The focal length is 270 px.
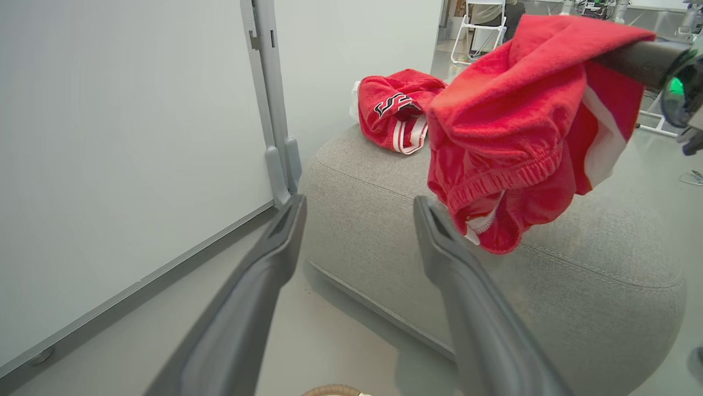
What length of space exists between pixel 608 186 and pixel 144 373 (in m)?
0.803

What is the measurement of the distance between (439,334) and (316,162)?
1.112ft

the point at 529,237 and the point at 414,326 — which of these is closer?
the point at 529,237

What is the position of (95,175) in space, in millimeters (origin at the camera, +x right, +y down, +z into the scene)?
(-422, -24, 422)

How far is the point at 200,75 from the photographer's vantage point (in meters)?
0.505

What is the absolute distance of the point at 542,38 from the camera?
0.172m

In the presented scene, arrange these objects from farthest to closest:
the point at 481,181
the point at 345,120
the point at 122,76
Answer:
the point at 345,120
the point at 122,76
the point at 481,181

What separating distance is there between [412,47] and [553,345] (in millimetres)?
1141

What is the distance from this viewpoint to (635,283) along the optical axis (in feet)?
0.856

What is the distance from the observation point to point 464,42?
3.381 m

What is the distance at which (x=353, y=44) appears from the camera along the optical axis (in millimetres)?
826

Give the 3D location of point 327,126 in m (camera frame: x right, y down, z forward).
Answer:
(-0.077, -0.203, 0.857)

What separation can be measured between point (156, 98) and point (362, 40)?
629mm

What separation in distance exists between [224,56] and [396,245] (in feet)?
1.623

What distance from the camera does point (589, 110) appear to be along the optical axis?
17.5 centimetres

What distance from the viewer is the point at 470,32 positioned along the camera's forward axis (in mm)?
3237

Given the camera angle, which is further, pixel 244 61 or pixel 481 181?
pixel 244 61

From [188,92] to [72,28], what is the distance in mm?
179

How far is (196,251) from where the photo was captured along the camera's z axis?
62.7 centimetres

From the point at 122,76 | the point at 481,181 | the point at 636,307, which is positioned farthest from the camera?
the point at 122,76

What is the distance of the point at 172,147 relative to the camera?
509mm

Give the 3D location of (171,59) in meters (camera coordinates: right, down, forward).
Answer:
(-0.317, -0.229, 0.456)

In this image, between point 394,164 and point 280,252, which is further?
point 394,164
